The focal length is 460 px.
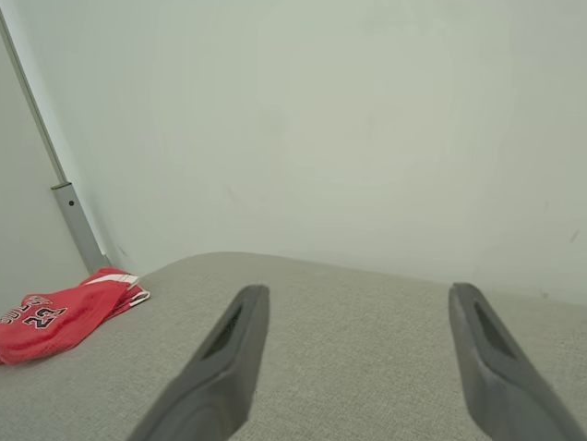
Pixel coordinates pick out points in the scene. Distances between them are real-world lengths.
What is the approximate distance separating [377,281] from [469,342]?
1.244 feet

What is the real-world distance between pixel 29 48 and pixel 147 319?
90.1cm

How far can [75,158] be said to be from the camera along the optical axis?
3.856 ft

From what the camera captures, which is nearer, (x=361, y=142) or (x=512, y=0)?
(x=512, y=0)

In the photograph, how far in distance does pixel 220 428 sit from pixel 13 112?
1.207 meters

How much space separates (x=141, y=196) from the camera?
1051mm

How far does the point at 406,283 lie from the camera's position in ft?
1.457

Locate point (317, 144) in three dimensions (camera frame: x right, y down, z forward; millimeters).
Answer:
(37, -111, 678)

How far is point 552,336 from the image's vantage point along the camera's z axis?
1.019 ft

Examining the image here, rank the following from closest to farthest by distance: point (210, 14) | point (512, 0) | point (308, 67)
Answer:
point (512, 0) → point (308, 67) → point (210, 14)

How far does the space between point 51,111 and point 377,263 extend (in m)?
0.880

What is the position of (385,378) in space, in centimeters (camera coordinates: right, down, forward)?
(6.2, 10.8, 30.0)

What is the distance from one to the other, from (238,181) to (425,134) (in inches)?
14.75

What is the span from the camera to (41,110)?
1.131 metres

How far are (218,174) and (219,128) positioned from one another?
0.086 meters

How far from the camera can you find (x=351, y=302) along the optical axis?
416 millimetres

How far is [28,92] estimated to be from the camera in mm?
1115

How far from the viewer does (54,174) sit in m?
1.165

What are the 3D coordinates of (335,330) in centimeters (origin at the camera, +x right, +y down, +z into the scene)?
(3.4, 9.1, 37.1)

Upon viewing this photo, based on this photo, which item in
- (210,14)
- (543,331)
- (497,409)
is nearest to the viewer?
(497,409)

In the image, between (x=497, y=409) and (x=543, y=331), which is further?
(x=543, y=331)

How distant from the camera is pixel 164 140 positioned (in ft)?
3.013
